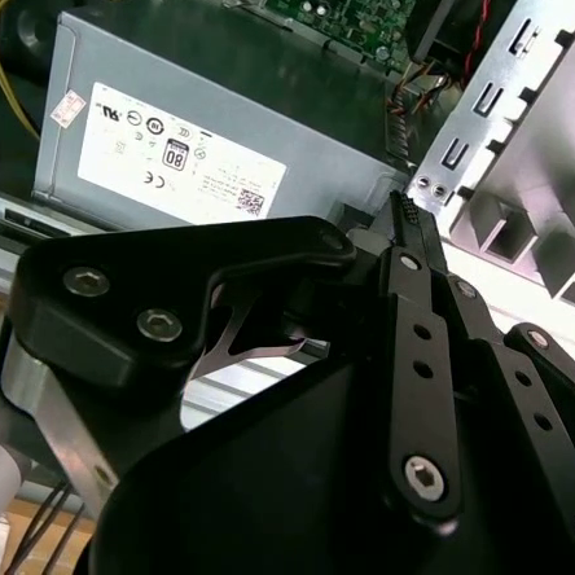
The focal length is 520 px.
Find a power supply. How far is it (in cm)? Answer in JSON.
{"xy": [198, 134], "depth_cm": 20.0}
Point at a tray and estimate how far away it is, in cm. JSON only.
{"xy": [561, 108], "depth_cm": 34.1}
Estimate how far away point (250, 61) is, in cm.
23.1
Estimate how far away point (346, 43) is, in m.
0.314
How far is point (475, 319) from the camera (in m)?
0.117
